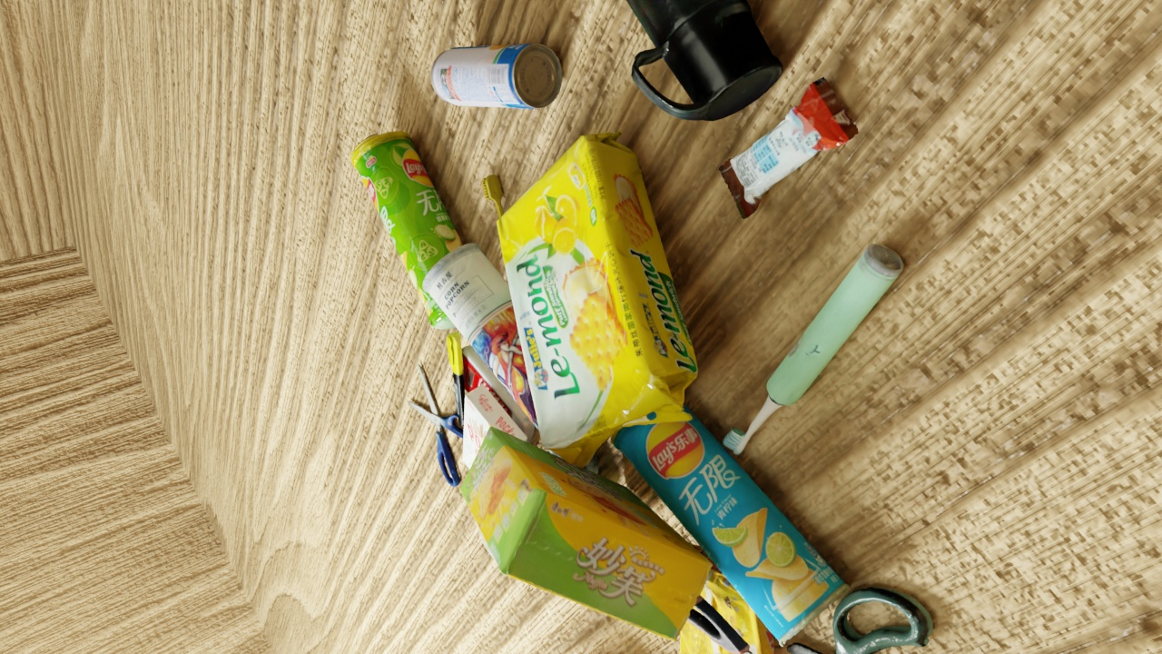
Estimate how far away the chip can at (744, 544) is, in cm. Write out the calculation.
Edge pixels: (637, 425), (811, 621)
True span across the line of sight ~ 21.1 cm
Span in pixels = sqrt((811 - 637)**2 + (621 - 425)**2) = 262 px
Focal length ~ 830 px
Distance = focal length * true span / span in pixels = 830 * 21.1 / 262 = 66.8 cm
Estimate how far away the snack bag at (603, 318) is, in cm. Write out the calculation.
Edge pixels: (582, 135), (667, 423)
True span across the line of sight ~ 24.3 cm
Span in pixels = sqrt((667 - 582)**2 + (423 - 135)**2) = 300 px
Distance = focal length * true span / span in pixels = 830 * 24.3 / 300 = 67.2 cm
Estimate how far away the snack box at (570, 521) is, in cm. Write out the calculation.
Edge pixels: (460, 483), (701, 593)
True span across the line of sight ~ 22.4 cm
Span in pixels = sqrt((701 - 460)**2 + (593 - 483)**2) = 265 px
Distance = focal length * true span / span in pixels = 830 * 22.4 / 265 = 70.2 cm
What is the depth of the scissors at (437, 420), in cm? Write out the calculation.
Edge pixels: (419, 365), (456, 486)
True span across the line of sight ~ 16.5 cm
Span in pixels = sqrt((456 - 419)**2 + (486 - 365)**2) = 127 px
Distance = focal length * true span / span in pixels = 830 * 16.5 / 127 = 107.8 cm
